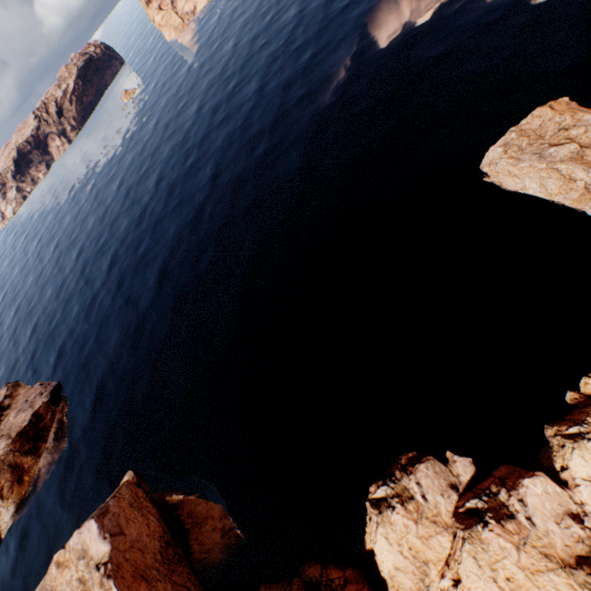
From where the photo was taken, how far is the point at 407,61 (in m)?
36.6

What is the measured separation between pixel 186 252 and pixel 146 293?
382 inches

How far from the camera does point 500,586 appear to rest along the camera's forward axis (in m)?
13.9

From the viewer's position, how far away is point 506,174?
77.9ft

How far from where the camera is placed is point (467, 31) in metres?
33.2

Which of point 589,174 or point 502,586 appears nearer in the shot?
point 502,586

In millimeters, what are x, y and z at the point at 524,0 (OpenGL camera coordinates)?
(23795, 30718, -30766)

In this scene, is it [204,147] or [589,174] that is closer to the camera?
[589,174]

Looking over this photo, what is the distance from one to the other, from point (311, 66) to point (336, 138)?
66.8ft

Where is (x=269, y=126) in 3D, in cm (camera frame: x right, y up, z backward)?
(-427, 2736, -4797)

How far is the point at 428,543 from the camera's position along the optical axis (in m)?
17.4

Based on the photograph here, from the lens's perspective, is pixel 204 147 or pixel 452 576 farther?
pixel 204 147

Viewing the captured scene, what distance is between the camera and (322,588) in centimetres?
1802

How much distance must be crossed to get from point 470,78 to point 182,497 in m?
51.4

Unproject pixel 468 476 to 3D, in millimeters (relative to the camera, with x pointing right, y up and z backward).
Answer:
(10785, -11245, -18406)

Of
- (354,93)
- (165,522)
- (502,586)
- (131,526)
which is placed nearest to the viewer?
(502,586)

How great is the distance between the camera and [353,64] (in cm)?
4241

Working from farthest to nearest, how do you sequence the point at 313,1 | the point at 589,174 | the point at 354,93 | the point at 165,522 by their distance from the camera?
the point at 313,1
the point at 354,93
the point at 165,522
the point at 589,174

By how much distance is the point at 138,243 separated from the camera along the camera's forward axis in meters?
56.8

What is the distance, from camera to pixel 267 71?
56.4 m

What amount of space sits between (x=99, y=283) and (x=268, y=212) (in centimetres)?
4140

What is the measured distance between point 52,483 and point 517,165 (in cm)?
6515

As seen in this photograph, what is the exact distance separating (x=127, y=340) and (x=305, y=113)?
43512mm
